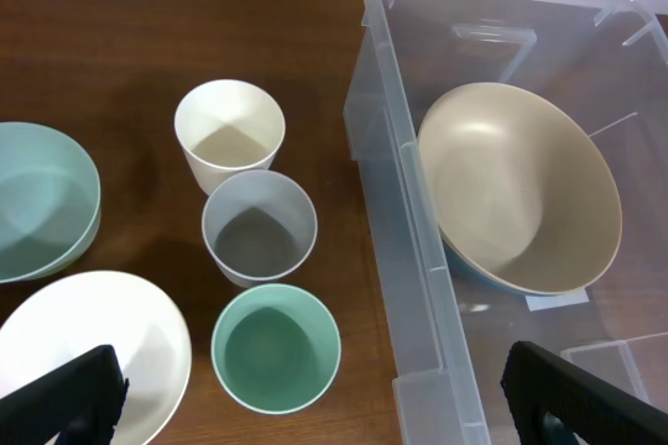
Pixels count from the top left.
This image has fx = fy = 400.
Prompt: Measure the sideways offset of the green cup near (276, 346) from the jaws. (in inches) Format: JSON Count right as positive.
Response: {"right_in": -1.3}

Prompt: What's the camera depth reading for the pale green bowl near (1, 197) in inches? Format: JSON
Response: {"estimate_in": 12.3}

Prompt: How far do the fingertips need to slide left or right to match up with the grey cup near (260, 229) in inches? Format: JSON Count right as positive.
Response: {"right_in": -2.0}

Prompt: Which way to the cream cup near (230, 130) from the tool tip, left or right? Format: JSON
Response: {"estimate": "left"}

Prompt: What lateral offset separates the pale green bowl from the gripper's fingertips in inches? Format: JSON Use signs: + is right.
Response: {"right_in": -9.8}

Prompt: How far does the TCP still need to travel forward to reach the level of the grey cup near (260, 229) in inches? Format: JSON
Response: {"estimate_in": 9.4}

Prompt: If the end effector travels 20 inches straight along where it's pointed, does it stop short of the green cup near (276, 346)? Format: JSON
Response: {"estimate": false}

